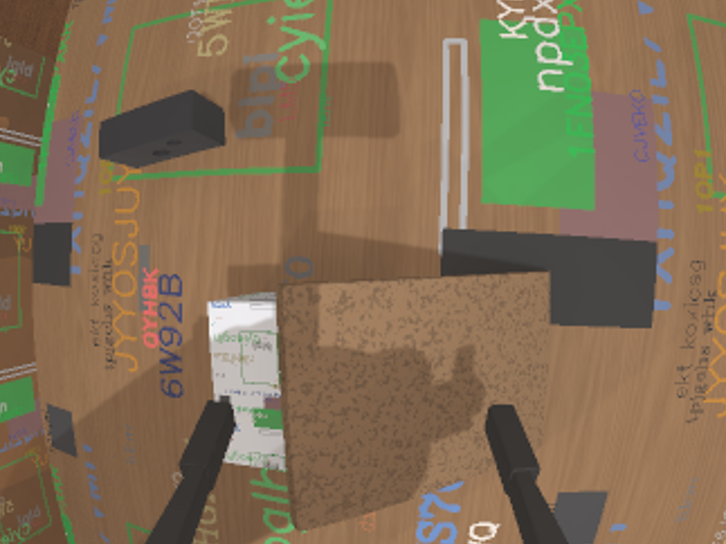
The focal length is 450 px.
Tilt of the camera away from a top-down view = 11 degrees
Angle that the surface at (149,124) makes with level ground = 0 degrees
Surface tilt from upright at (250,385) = 90 degrees
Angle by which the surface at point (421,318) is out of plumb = 51 degrees
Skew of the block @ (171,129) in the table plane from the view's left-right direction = 6 degrees
